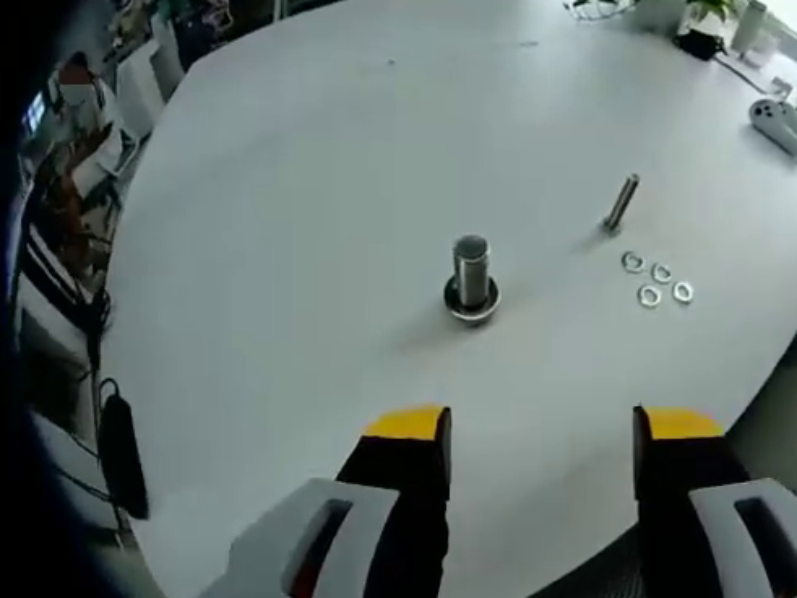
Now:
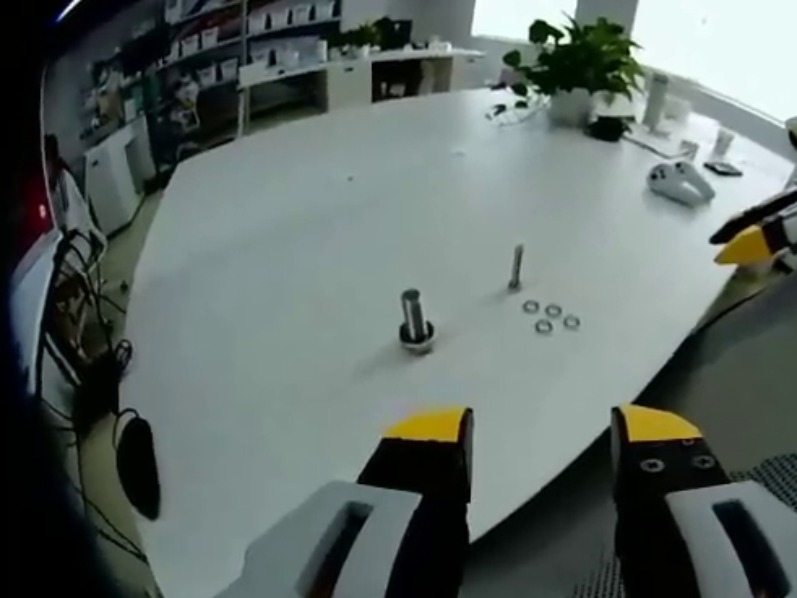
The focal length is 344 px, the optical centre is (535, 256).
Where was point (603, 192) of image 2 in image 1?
[703, 117]
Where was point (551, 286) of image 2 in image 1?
[654, 235]
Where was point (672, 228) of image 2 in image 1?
[776, 179]
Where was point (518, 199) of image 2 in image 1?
[608, 106]
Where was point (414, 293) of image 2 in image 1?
[476, 244]
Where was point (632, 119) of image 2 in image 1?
[722, 41]
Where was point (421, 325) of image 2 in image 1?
[480, 286]
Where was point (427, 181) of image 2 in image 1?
[492, 70]
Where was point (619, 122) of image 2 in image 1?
[713, 41]
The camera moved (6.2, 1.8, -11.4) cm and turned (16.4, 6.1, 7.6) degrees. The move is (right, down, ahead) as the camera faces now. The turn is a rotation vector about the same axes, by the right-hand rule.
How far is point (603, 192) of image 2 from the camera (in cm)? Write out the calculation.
Same point in image 1: (703, 117)
Lens distortion: too large to triangulate
Estimated depth ≈ 66.2 cm
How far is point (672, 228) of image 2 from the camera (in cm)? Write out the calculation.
Same point in image 1: (776, 179)
Lens distortion: too large to triangulate
Estimated depth ≈ 59.2 cm
